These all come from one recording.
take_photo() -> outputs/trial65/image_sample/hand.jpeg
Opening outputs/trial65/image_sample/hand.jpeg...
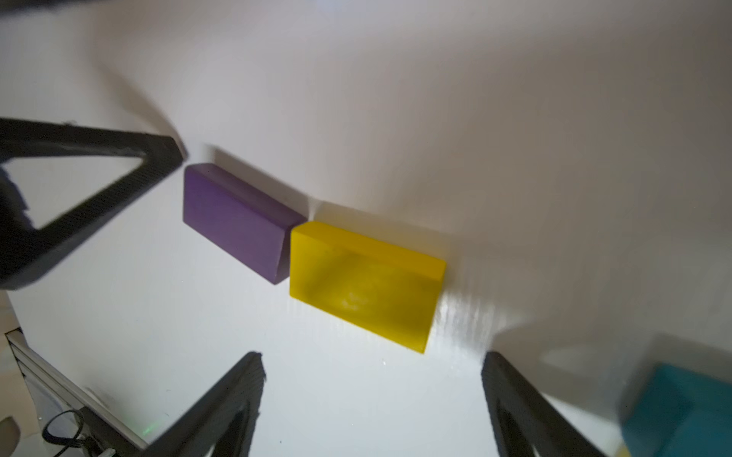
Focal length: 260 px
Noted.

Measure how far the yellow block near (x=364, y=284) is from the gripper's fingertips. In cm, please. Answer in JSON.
{"answer_cm": 3}
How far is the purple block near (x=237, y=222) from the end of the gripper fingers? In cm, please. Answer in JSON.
{"answer_cm": 8}
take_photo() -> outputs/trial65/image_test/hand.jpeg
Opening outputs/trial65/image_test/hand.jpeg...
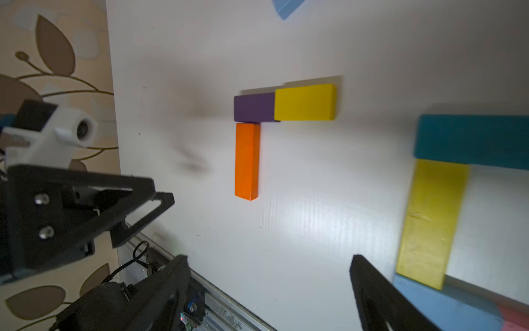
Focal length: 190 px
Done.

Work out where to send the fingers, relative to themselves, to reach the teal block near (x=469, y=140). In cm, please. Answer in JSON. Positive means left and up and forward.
{"left_cm": -13, "up_cm": 5, "forward_cm": 5}
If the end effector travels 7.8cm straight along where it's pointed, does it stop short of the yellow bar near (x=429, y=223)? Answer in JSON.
{"answer": false}
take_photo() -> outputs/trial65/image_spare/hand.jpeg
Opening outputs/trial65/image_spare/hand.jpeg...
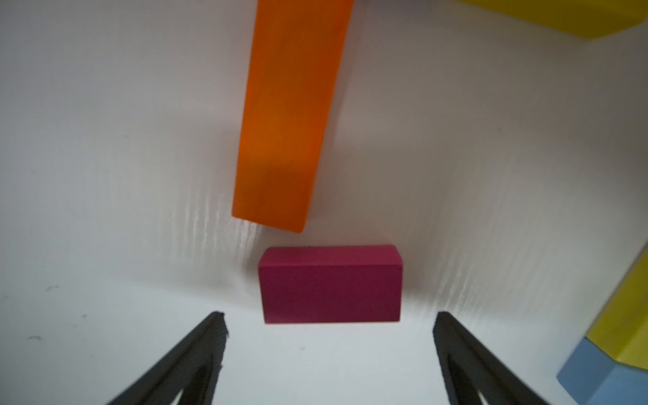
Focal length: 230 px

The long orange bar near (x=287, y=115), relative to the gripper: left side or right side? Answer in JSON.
{"answer": "left"}
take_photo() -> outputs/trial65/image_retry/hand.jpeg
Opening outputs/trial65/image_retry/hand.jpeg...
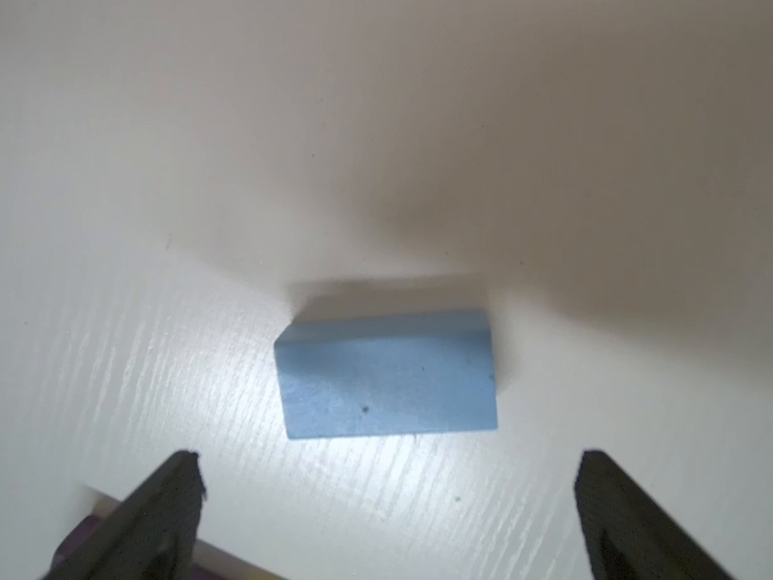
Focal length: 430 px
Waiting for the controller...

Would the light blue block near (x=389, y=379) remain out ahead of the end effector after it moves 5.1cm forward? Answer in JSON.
{"answer": false}
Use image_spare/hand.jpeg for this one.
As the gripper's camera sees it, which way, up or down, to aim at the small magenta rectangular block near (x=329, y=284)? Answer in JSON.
{"answer": "up"}
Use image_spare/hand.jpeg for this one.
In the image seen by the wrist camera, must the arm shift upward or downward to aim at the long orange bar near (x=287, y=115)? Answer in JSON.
{"answer": "up"}
